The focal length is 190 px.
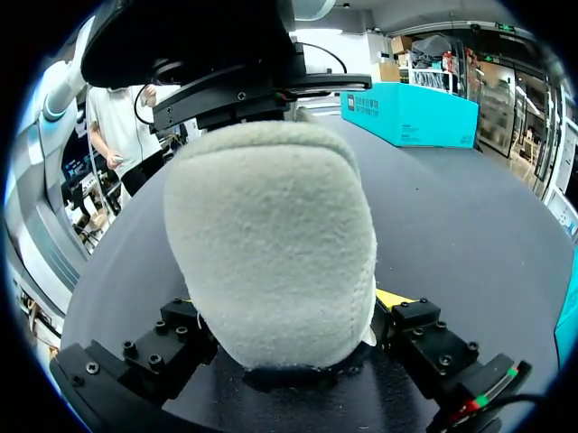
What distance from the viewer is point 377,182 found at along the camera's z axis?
0.238m

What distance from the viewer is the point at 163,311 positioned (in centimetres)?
6.1

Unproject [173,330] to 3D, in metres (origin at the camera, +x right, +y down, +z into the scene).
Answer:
(-0.054, 0.046, 0.057)

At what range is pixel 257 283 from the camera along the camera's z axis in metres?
0.049

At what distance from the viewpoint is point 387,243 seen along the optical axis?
158 millimetres

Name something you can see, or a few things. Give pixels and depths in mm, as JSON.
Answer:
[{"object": "white shoe", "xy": [272, 244], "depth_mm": 47}]

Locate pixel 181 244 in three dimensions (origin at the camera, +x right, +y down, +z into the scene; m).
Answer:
(-0.036, 0.007, 0.048)

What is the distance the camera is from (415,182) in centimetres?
23.0

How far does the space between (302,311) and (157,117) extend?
122mm

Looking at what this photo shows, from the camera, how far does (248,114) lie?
76 mm

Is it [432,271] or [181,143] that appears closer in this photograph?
[432,271]

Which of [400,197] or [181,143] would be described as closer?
[400,197]

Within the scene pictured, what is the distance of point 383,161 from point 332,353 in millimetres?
304

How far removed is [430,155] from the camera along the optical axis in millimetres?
303

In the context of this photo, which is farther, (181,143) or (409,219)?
(181,143)

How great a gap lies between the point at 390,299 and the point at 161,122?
0.159m

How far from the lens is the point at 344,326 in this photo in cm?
5.5

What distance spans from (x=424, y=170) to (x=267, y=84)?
0.951 ft
